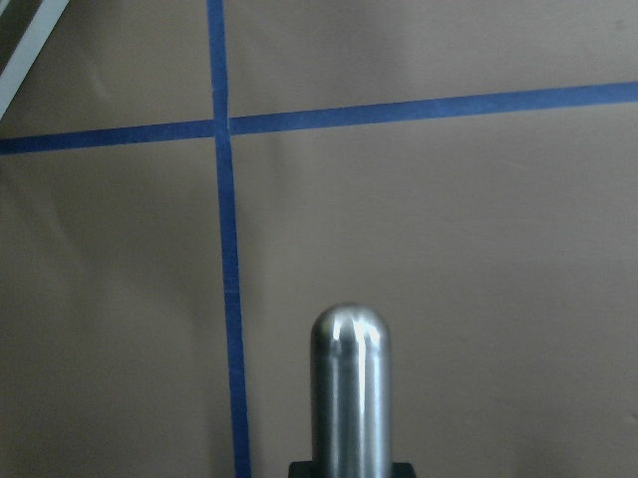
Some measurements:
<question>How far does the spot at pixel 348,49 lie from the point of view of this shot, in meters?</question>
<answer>0.228 meters</answer>
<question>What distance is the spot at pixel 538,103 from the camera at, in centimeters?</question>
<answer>21.3 centimeters</answer>
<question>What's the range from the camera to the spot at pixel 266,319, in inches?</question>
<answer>9.6 inches</answer>
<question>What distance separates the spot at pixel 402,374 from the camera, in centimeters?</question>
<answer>23.1 centimeters</answer>
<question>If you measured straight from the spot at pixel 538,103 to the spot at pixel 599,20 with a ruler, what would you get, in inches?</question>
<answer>1.7 inches</answer>
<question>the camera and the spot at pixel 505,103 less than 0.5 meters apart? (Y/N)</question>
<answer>Y</answer>
